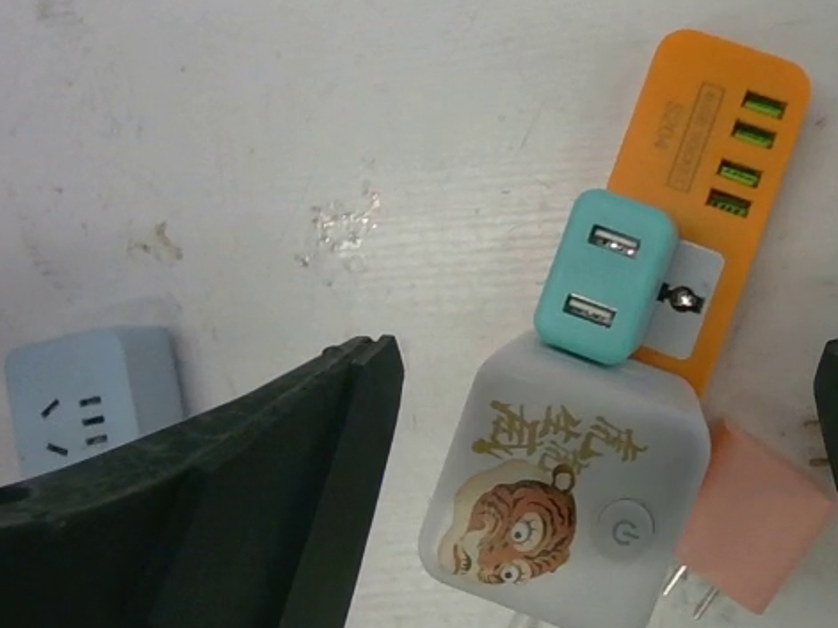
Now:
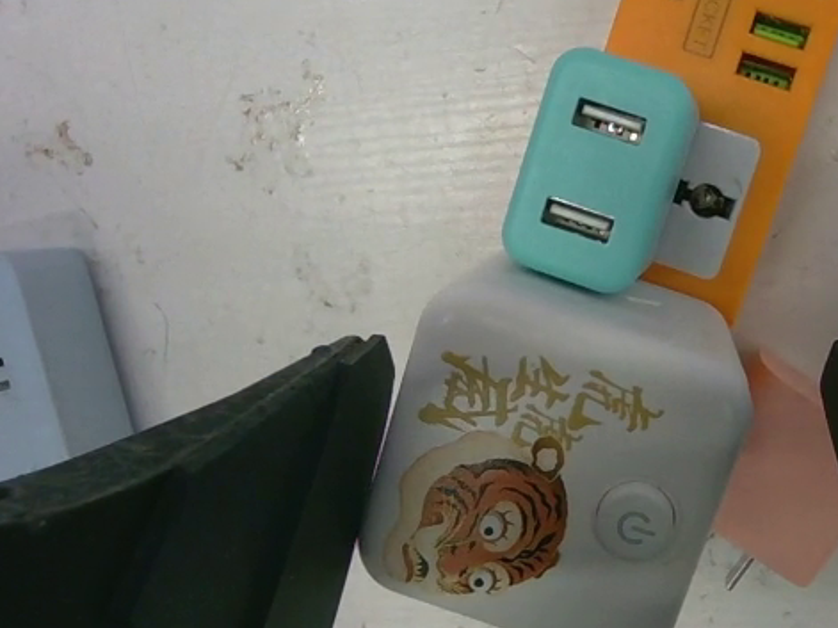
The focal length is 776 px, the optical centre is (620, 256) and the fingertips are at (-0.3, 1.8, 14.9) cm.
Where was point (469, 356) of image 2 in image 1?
[510, 404]
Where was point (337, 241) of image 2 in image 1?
[383, 325]
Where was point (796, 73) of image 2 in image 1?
[751, 205]
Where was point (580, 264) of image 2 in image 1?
[590, 342]
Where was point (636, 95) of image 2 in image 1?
[633, 222]
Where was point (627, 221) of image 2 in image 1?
[625, 312]
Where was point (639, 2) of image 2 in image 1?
[634, 149]
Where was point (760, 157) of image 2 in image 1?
[724, 267]
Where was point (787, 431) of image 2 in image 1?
[743, 479]
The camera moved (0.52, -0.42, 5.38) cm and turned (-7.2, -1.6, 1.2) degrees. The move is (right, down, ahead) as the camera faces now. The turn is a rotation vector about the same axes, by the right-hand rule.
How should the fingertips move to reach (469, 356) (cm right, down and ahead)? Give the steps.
Match in image 1: (510, 404)
Lens distortion: small
With the camera's turn undone = (510, 404) rotated by (7.2, 1.6, -1.2) degrees = (536, 306)
Shift in x = 536 - 469 = 67 px
Pixels from centre = 536 - 620 = -84 px
Depth = (focal length · move right - pixels from centre · move ahead) / shift = (776 · 0.52 - (-84) · 5.38) / 67 = (403.52 - (-451.92)) / 67 = 855.44 / 67 = 12.8 cm
Right of the camera = (x - centre x) · depth / focal length = (469 - 620) · 12.8 / 776 = -2.5 cm
Down from the camera = (y - centre y) · depth / focal length = (356 - 256) · 12.8 / 776 = 1.6 cm
From the fingertips = (right, down, depth) - fingertips = (-2.5, 1.6, 12.8) - (-0.3, 1.8, 14.9) = (-2.2, -0.2, -2.1) cm
Between the fingers? maybe
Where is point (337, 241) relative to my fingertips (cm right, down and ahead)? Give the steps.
Match in image 1: (383, 325)
Lens distortion: small
With the camera's turn undone = (383, 325) rotated by (7.2, 1.6, -1.2) degrees = (408, 232)
Shift in x = 408 - 337 = 71 px
Pixels from centre = 408 - 620 = -212 px
Depth = (focal length · move right - pixels from centre · move ahead) / shift = (776 · 0.52 - (-212) · 5.38) / 71 = (403.52 - (-1140.56)) / 71 = 1544.08 / 71 = 21.7 cm
Right of the camera = (x - centre x) · depth / focal length = (337 - 620) · 21.7 / 776 = -7.9 cm
Down from the camera = (y - centre y) · depth / focal length = (241 - 256) · 21.7 / 776 = -0.4 cm
From the fingertips = (right, down, depth) - fingertips = (-7.9, -0.4, 21.7) - (-0.3, 1.8, 14.9) = (-7.6, -2.2, 6.8) cm
Between the fingers? no
